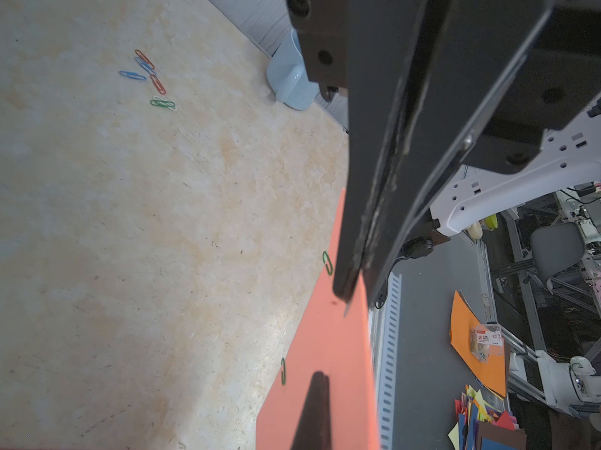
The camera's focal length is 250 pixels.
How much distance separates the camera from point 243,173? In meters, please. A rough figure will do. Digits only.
0.39
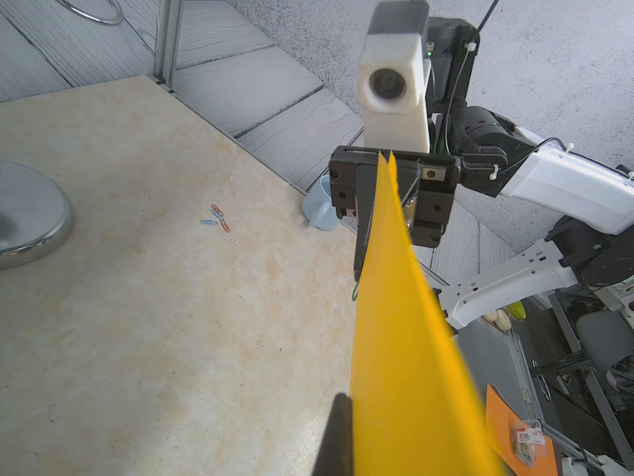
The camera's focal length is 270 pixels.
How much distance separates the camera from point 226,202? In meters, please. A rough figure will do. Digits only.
0.56
